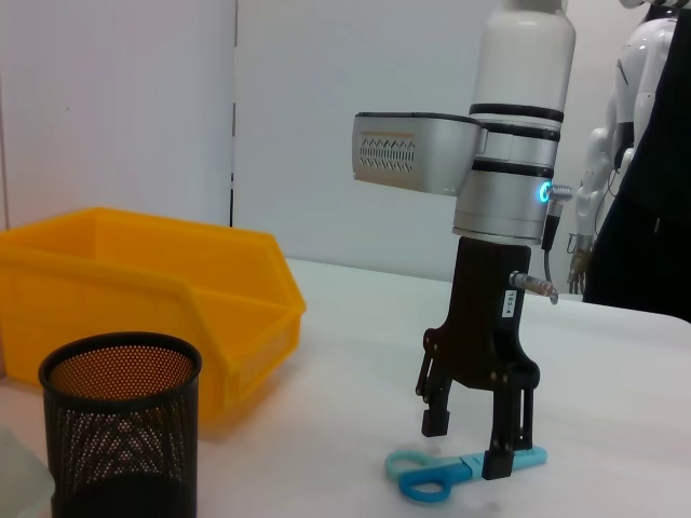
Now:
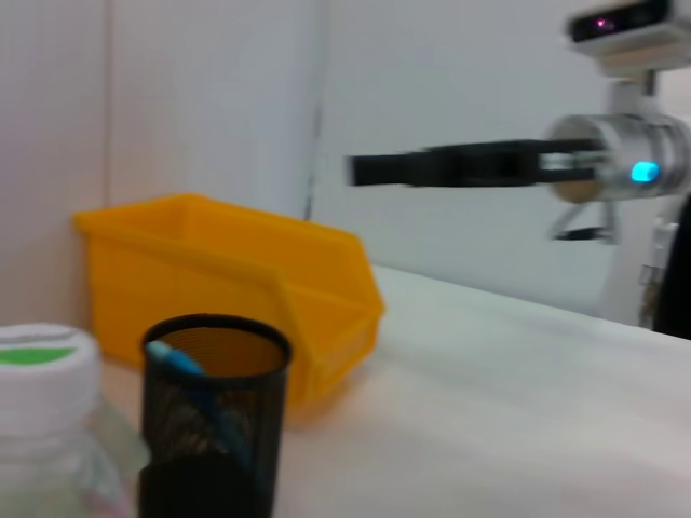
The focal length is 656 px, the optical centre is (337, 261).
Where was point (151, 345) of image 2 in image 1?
[51, 373]
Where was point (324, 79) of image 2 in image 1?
[232, 78]
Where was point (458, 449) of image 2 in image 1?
[382, 438]
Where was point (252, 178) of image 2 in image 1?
[164, 185]
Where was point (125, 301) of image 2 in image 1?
[33, 325]
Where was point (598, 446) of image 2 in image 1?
hidden
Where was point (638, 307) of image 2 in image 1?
[568, 274]
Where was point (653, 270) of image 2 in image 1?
[578, 237]
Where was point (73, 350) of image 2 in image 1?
out of view
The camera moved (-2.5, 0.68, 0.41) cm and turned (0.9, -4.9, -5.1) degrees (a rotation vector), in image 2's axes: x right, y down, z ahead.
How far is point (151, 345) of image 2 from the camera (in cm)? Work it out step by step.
In image 1: (51, 373)
Lens distortion: small
With the camera's turn undone = (51, 373) rotated by (-0.9, 4.9, 5.1) degrees = (106, 357)
Disparity in x = 106 - 151 = -45 px
Pixels from centre = 106 - 337 = -231 px
Depth = (focal length * move right - pixels from centre * move ahead) / disparity = (656 * (-2.5) - (-231) * 0.41) / (-45) = (-1640 - (-94.71)) / (-45) = -1545.29 / (-45) = 34.3 cm
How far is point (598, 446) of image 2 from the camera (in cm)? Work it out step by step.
In image 1: hidden, so can't triangulate
Estimated depth ~ 51.3 cm
